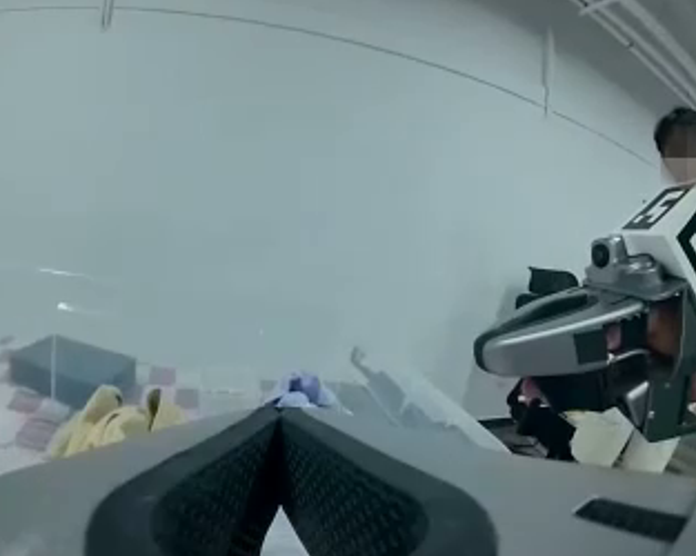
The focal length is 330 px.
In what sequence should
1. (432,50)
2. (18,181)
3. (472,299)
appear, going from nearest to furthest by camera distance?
(18,181), (432,50), (472,299)

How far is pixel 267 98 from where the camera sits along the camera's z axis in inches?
56.62

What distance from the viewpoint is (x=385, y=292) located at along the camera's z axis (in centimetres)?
183.2

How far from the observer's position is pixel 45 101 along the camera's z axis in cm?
106.8

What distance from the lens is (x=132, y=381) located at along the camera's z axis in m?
0.643

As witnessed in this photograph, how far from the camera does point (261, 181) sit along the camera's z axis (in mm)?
1510

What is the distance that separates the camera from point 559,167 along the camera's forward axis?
207.7 centimetres

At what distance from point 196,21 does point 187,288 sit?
52.73 inches

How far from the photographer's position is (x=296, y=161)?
1544mm

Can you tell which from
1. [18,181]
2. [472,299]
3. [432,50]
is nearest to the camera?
[18,181]

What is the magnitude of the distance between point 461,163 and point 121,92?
1815mm

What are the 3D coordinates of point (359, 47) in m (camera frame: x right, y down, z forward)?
(0.103, -1.177, 1.527)

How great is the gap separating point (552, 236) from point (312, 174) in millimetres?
1647

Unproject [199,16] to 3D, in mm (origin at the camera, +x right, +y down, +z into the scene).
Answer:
(-669, -1277, 1239)

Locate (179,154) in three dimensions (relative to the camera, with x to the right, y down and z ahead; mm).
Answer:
(-769, -575, 1357)

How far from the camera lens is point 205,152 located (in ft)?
4.581

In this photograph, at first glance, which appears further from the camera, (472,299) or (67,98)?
(472,299)

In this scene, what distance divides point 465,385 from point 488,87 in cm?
182.1

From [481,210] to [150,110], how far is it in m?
1.846

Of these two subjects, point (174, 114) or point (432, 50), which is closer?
point (174, 114)

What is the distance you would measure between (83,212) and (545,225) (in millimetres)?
2675

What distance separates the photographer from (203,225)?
4.804 ft
